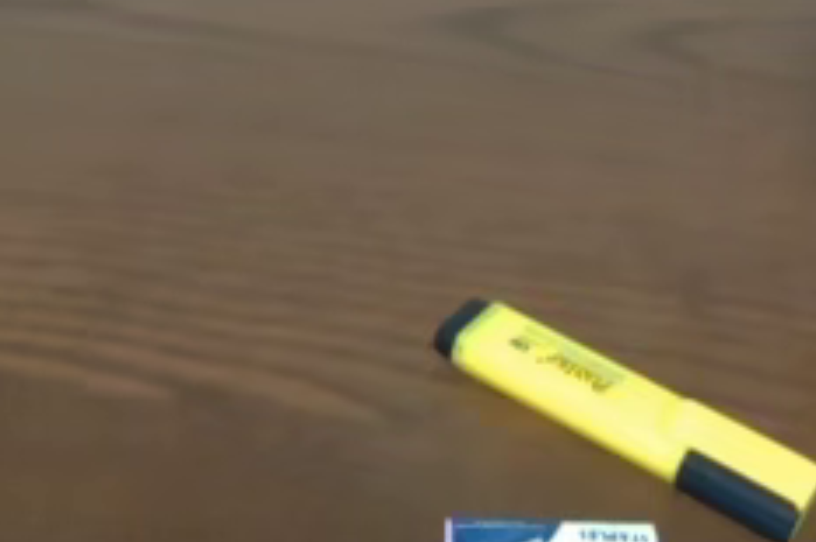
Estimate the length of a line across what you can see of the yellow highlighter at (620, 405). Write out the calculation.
Physical size ≈ 11.3 cm
Opposite edges: (455, 315), (808, 509)
Apparent size = √((808 − 455)² + (509 − 315)²) = 403 px
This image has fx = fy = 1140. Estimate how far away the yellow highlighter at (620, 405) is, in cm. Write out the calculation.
Depth = focal length × physical size / apparent size = 1140 × 11.3 / 403 = 32.0 cm
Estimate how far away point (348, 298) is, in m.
0.373
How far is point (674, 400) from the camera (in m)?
0.318
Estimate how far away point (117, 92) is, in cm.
47.3
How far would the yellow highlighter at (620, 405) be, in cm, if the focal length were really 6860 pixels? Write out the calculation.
Depth = focal length × physical size / apparent size = 6860 × 11.3 / 403 = 192.4 cm
